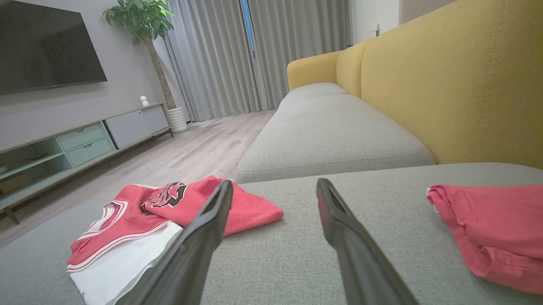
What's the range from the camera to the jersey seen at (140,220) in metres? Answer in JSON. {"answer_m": 0.34}
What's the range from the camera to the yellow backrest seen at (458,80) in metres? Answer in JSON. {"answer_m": 0.45}
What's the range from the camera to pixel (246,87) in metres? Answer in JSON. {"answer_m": 3.53}
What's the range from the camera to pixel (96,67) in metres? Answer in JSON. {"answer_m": 2.22}
